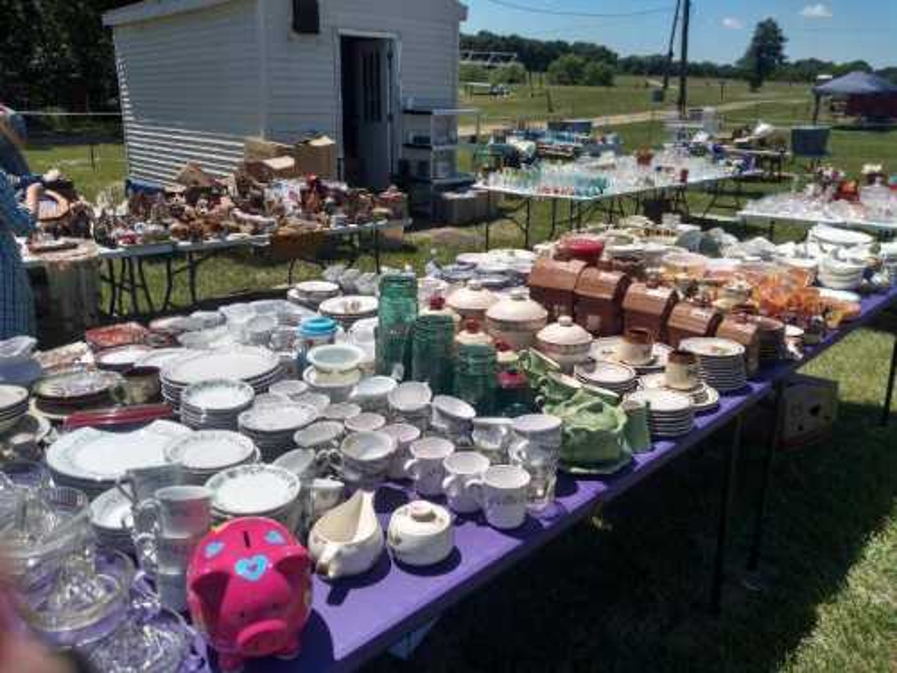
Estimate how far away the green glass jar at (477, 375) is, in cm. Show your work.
Edges: (478, 344), (478, 415)
Physical size ≈ 20.4 cm
Size in the image = 415 - 344 = 71 px
Focal length ≈ 710 px
Depth = focal length × physical size / size in the image = 710 × 20.4 / 71 = 204.0 cm
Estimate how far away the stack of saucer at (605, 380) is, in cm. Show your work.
Edges: (576, 366), (636, 385)
Physical size ≈ 21.2 cm
Size in the image = √((636 - 576)² + (385 - 366)²) = 63 px
Depth = focal length × physical size / size in the image = 710 × 21.2 / 63 = 238.9 cm
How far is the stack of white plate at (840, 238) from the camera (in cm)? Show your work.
Edges: (807, 232), (872, 244)
Physical size ≈ 39.5 cm
Size in the image = √((872 - 807)² + (244 - 232)²) = 66 px
Depth = focal length × physical size / size in the image = 710 × 39.5 / 66 = 424.9 cm
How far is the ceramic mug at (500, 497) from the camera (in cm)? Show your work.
Edges: (501, 464), (501, 530)
Physical size ≈ 15.8 cm
Size in the image = 530 - 464 = 66 px
Depth = focal length × physical size / size in the image = 710 × 15.8 / 66 = 170.0 cm
